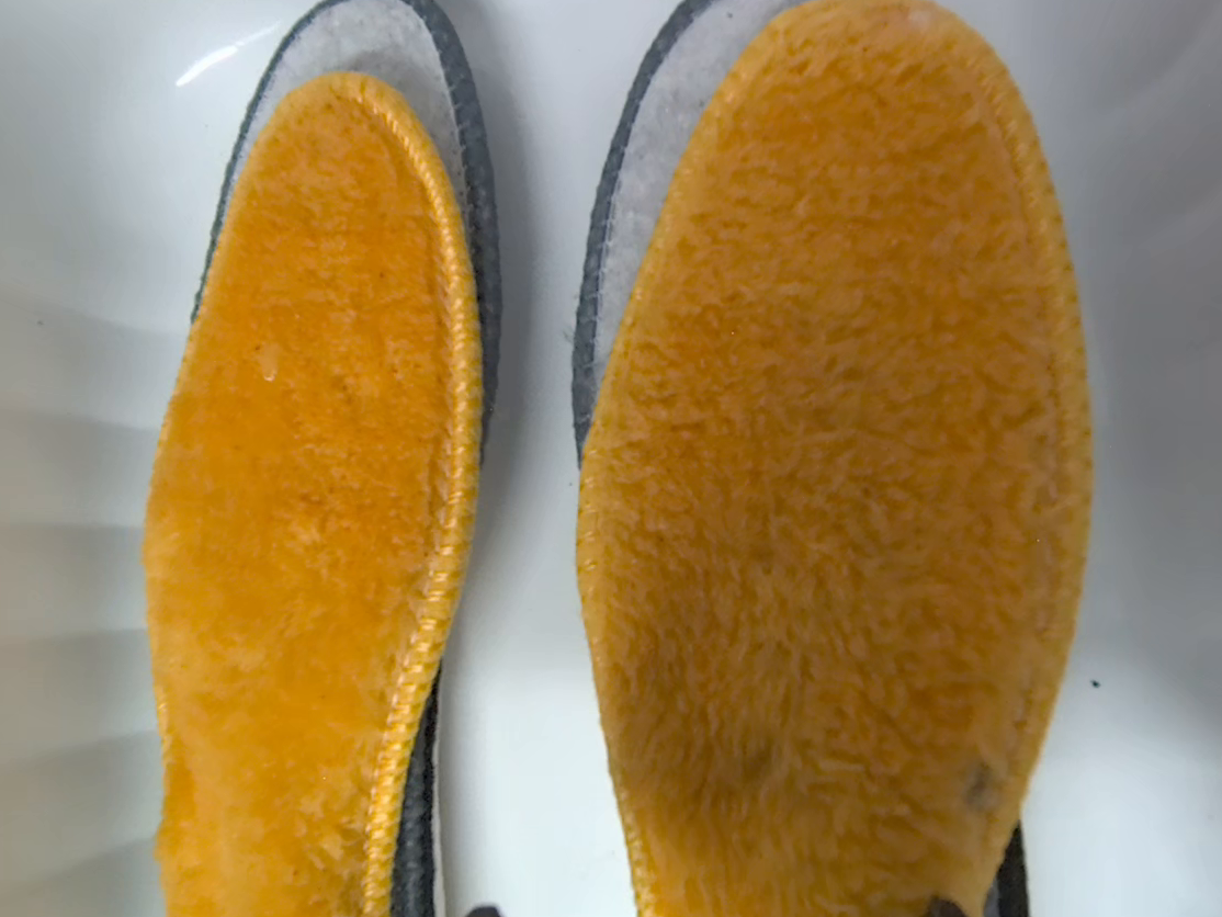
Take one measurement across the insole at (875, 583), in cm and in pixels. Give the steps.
Real size ≈ 7.3 cm
Edge pixels: (581, 587), (1080, 581)
Apparent size = √((1080 - 581)² + (587 - 581)²) = 499 px
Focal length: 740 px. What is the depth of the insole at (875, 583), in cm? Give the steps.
Depth = focal length · real size / apparent size = 740 · 7.3 / 499 = 10.8 cm
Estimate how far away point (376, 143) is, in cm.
13.4
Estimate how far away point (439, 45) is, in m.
0.142
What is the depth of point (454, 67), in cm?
14.1
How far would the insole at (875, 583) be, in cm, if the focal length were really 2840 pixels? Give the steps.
Depth = focal length · real size / apparent size = 2840 · 7.3 / 499 = 41.5 cm
